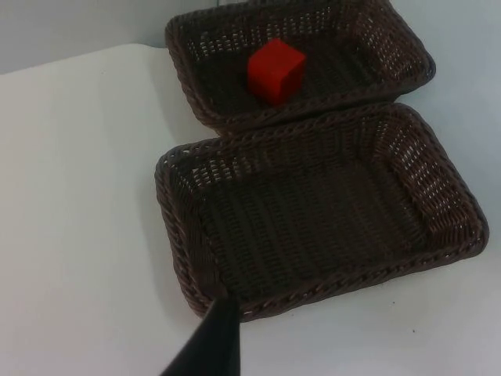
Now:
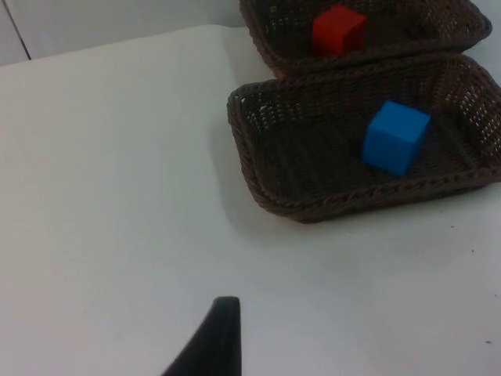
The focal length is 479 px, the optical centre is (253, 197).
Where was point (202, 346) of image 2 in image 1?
on the gripper
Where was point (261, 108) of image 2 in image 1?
[194, 171]
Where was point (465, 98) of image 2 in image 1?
[407, 152]
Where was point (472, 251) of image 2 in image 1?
[414, 331]
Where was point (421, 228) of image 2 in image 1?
[364, 305]
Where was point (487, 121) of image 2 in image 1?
[429, 182]
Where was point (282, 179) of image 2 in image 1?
[220, 256]
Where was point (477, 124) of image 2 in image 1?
[418, 182]
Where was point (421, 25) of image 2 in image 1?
[362, 51]
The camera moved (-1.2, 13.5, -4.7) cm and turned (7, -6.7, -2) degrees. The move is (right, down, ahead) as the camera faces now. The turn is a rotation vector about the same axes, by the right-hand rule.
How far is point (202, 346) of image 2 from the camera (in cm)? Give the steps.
Match in image 1: it moves with the camera, so can't triangulate
Depth by eye ≈ 8.9 cm
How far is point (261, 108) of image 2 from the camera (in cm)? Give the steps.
Match in image 1: (194, 171)
Lens distortion: small
Corrected for the turn = (194, 171) rotated by (-7, 6.7, 2) degrees = (250, 229)
Shift in y = 229 − 108 = 121 px
Pixels from centre = 229 − 197 = 32 px
Depth = (focal length × move down − pixels from centre × move ahead) / shift = (479 × 13.5 − 32 × (-4.7)) / 121 = (6466.5 − (-150.4)) / 121 = 6616.9 / 121 = 54.7 cm
